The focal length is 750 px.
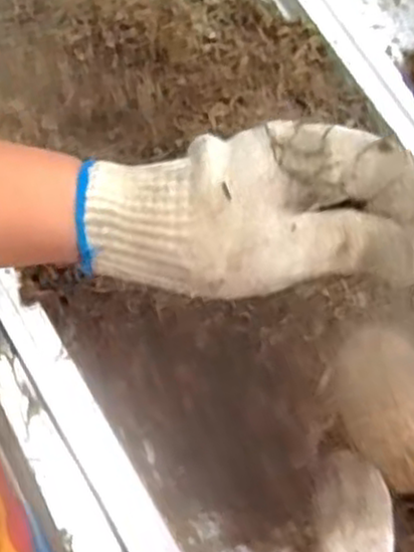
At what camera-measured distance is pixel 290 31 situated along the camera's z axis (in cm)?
48.9

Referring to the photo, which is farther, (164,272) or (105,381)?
(105,381)

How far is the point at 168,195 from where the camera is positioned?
295mm

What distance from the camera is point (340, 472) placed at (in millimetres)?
282

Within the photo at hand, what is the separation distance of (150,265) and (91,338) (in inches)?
6.25

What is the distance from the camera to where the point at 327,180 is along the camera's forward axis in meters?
0.291

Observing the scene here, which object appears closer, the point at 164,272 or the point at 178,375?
the point at 164,272

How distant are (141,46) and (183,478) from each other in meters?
0.256

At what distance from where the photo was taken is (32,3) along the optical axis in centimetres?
46.1

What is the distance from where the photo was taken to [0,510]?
1.246 feet

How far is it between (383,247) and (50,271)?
0.217 m

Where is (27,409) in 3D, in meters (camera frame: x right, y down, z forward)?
(-0.110, 0.080, 0.471)

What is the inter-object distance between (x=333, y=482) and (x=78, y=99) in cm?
25.7

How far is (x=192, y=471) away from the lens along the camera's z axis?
45.4 centimetres

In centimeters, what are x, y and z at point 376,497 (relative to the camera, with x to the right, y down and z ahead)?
(5.8, 7.5, 27.7)

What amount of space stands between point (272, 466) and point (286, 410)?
0.110 feet

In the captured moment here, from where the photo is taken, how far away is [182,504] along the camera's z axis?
459 millimetres

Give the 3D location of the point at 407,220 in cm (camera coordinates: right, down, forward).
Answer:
(7.9, -2.3, 30.3)

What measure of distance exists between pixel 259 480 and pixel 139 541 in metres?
0.075

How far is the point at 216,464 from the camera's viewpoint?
0.450 meters
